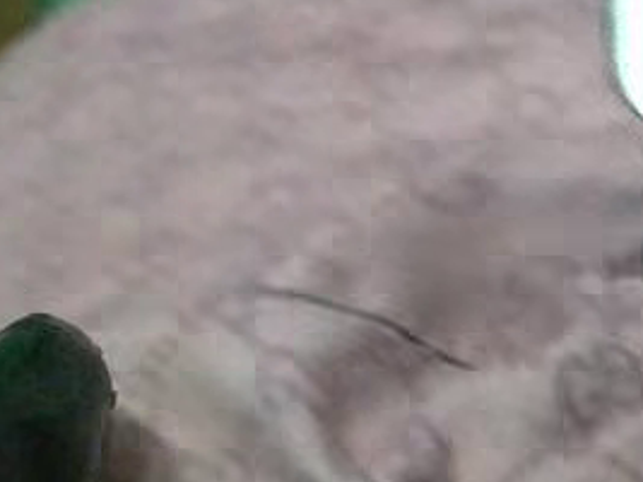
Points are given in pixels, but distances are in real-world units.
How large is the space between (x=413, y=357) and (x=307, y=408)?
0.047ft

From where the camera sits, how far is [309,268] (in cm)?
11.4

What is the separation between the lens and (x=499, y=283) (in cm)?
11.5

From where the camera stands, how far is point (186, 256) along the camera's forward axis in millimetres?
180

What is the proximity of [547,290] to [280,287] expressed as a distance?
0.102ft

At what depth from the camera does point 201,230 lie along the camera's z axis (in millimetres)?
183

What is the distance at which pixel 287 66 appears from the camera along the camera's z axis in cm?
20.6

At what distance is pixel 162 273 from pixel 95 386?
3.28 inches

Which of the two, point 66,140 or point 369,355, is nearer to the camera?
point 369,355

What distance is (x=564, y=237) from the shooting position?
0.117m

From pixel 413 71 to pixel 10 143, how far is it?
107 millimetres

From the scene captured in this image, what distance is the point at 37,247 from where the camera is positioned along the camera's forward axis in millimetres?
205

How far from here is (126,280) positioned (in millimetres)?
184

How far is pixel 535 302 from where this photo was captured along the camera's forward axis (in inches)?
4.46

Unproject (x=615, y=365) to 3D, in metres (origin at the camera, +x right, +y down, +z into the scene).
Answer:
(0.032, 0.014, 0.107)

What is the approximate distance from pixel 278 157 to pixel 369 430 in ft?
0.298

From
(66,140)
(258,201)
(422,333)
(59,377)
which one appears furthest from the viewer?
(66,140)

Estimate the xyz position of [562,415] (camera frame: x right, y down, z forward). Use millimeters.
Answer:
(26, 19, 104)

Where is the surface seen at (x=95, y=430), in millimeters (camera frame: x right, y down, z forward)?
(-23, 19, 97)

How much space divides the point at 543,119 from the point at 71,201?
0.336ft

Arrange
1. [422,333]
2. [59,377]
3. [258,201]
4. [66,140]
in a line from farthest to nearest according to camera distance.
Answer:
[66,140], [258,201], [422,333], [59,377]

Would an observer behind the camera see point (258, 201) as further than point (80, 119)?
No

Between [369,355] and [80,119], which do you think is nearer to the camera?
[369,355]
